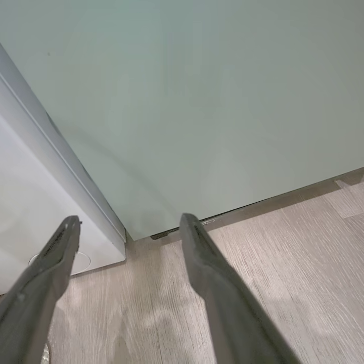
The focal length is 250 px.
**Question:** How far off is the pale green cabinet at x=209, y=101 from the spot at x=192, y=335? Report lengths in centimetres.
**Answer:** around 35.5 cm

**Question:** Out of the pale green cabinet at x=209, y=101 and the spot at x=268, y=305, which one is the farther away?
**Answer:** the spot at x=268, y=305

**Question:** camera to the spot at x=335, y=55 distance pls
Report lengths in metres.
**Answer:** around 0.281 m

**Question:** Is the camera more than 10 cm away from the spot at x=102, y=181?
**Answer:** yes

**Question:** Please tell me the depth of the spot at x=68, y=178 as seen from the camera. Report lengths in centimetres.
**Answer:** around 29.5 cm

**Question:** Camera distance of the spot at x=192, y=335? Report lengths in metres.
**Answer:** around 0.403 m

